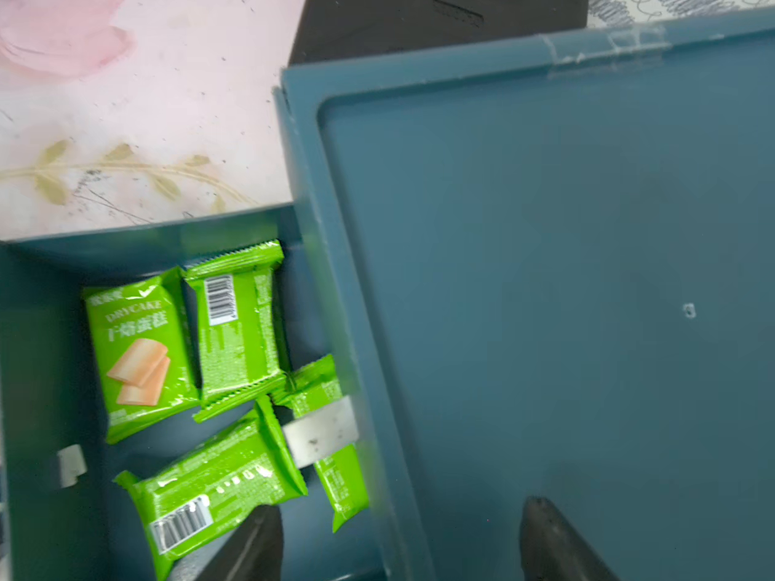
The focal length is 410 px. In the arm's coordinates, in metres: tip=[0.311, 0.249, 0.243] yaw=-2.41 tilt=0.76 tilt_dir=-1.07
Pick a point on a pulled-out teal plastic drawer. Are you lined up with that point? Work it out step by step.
Pulled-out teal plastic drawer: pixel (30, 439)
Going straight down, the gripper lands at: (398, 524)
Offset right in the image ≈ -0.137 m
Offset up in the image ≈ 0.012 m
Image right, in the arm's axes = (cos(yaw), sin(yaw)) = (cos(-2.41), sin(-2.41)) = (-0.744, -0.668)
Image up, in the arm's axes = (-sin(yaw), cos(yaw)) = (0.668, -0.744)
Move = offset right * image right + offset up * image up = -0.137 * (-0.744, -0.668) + 0.012 * (0.668, -0.744) = (0.110, 0.083) m
Goal = tip + move = (0.311, 0.249) + (0.110, 0.083) = (0.421, 0.332) m
Distance to move = sqrt(0.110^2 + 0.083^2) = 0.138 m
Lined up (within 0.02 m)? 0.138 >= 0.02, so no
